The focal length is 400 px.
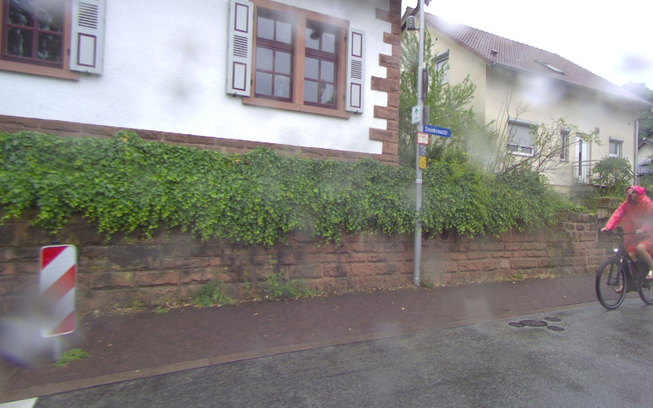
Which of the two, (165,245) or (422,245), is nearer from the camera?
(165,245)

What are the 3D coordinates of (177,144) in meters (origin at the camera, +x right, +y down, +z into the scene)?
(-2.07, -0.80, 5.75)

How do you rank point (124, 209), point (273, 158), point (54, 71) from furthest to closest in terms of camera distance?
point (54, 71), point (273, 158), point (124, 209)

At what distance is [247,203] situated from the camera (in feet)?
19.2

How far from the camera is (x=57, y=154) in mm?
5071

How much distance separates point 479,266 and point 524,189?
6.56 ft

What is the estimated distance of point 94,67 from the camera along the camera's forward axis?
7015 mm

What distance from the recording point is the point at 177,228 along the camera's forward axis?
558 centimetres

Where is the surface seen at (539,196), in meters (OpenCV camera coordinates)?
(4.66, -0.15, 8.60)

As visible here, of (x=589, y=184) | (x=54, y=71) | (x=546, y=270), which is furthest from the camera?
(x=589, y=184)

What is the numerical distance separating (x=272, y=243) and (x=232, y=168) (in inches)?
48.0

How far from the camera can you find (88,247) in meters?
5.08

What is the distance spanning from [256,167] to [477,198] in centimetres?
425

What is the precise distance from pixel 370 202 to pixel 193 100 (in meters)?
3.82

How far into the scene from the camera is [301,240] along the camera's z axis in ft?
20.6

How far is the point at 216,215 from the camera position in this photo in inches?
225

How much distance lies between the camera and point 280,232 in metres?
6.17

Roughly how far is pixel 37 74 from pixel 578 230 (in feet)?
36.7

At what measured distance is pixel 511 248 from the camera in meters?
8.24

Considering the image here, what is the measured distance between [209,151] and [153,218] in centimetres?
117

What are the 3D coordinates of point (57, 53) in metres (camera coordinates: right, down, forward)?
(-4.34, -2.34, 6.72)

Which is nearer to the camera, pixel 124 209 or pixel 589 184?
pixel 124 209

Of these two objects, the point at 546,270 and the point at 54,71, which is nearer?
the point at 54,71
